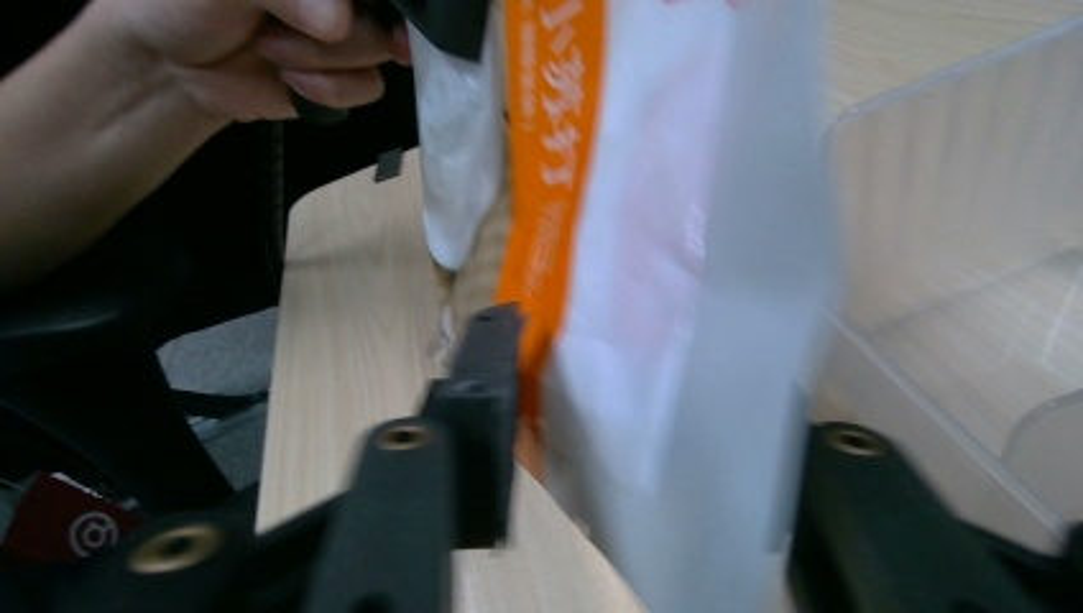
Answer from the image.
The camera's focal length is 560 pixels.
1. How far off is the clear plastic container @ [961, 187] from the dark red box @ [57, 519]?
approximately 124.3 cm
